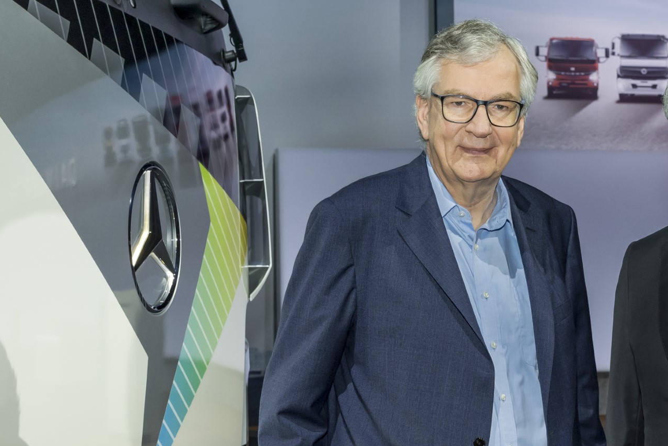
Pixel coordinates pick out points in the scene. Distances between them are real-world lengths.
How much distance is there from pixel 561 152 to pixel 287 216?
2.27 meters

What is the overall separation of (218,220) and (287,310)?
23.7 inches

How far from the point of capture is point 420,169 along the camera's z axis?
160 cm

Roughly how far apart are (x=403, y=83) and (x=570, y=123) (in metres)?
1.49

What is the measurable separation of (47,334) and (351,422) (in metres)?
0.48

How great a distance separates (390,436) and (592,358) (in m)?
0.47

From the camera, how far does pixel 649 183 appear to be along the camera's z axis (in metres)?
7.66

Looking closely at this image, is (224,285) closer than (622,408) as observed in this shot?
No

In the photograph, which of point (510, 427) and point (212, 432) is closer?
point (510, 427)

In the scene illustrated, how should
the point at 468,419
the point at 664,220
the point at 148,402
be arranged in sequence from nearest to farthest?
the point at 468,419, the point at 148,402, the point at 664,220

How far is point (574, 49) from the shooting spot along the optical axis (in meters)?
7.80

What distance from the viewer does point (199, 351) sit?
1.92 metres

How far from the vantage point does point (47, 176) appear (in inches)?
59.8

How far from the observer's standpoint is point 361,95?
324 inches

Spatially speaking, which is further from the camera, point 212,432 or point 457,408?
point 212,432

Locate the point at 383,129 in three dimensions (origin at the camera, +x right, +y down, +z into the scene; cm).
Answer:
(43, -79, 822)

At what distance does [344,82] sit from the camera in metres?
8.22

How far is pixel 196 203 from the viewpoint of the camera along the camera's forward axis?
1.97 meters

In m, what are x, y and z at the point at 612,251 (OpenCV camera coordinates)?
(2.29, 0.23, 7.61)

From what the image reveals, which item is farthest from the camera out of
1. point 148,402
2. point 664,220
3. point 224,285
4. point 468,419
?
point 664,220

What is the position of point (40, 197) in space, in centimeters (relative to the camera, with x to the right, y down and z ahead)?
(-44, -3, 149)

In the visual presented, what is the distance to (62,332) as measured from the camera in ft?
4.93

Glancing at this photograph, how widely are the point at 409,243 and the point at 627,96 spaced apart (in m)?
6.79
